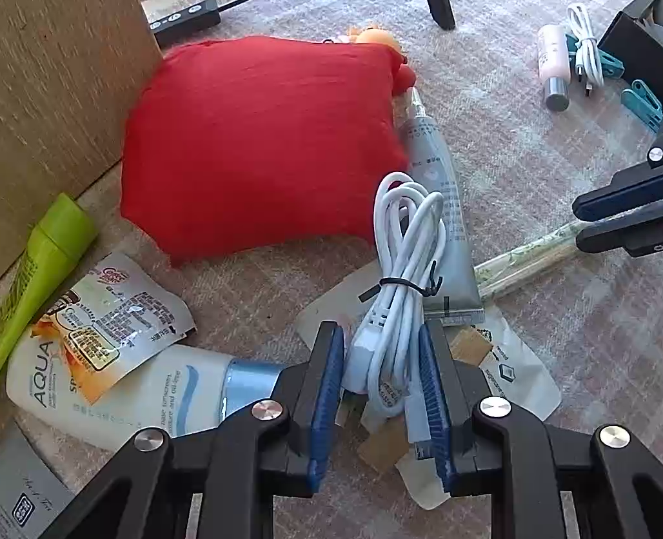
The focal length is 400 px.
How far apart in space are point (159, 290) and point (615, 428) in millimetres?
159

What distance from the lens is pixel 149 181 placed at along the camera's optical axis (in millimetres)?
135

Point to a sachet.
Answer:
(111, 321)

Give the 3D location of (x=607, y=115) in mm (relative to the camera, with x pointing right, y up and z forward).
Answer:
(176, 97, 196)

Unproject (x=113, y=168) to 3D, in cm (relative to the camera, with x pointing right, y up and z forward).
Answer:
(-11.3, 4.8, 17.7)

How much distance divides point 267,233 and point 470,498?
13.1 centimetres

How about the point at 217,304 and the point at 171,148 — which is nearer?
the point at 171,148

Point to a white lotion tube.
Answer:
[131,395]

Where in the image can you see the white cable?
[408, 237]

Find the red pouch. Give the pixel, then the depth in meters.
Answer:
(266,140), 0.133 meters

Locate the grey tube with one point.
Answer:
[458,262]

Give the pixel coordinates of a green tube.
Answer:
(24, 295)

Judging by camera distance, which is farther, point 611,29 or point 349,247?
point 611,29

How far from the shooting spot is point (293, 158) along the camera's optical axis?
132 mm

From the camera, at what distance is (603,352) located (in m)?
0.15

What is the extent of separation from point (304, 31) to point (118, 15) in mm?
119

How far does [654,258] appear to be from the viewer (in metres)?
0.17

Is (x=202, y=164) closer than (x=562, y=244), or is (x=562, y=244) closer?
(x=202, y=164)

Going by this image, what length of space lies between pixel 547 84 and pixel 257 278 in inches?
7.58

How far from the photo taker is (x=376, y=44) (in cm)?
15.7

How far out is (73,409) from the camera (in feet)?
0.39

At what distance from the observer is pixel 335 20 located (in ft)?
0.69

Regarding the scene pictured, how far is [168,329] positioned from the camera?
0.14 meters
